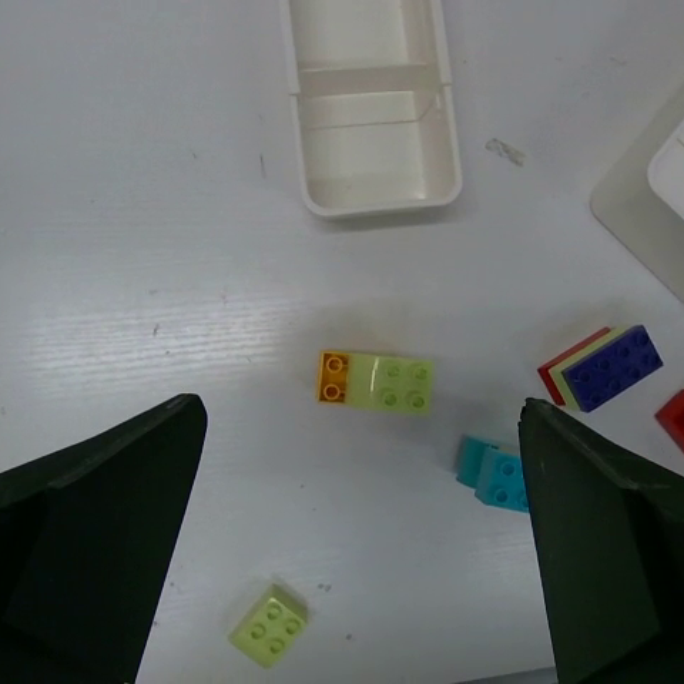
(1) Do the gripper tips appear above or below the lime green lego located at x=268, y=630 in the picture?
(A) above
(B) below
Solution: (A) above
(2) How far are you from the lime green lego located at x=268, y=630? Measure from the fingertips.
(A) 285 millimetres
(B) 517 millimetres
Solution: (A) 285 millimetres
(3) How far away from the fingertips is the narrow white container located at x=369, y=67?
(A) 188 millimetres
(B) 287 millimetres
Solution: (B) 287 millimetres
